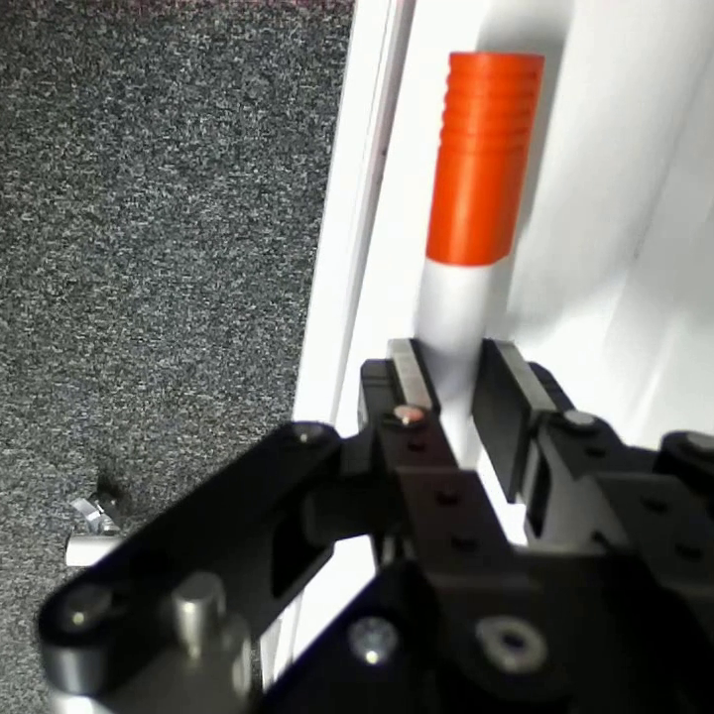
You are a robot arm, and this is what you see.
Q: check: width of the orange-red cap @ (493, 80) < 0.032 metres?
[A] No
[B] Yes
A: [B]
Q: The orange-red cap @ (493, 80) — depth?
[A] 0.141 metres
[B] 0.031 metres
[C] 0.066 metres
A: [A]
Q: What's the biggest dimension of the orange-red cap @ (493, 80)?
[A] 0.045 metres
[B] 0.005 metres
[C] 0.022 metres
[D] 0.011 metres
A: [A]
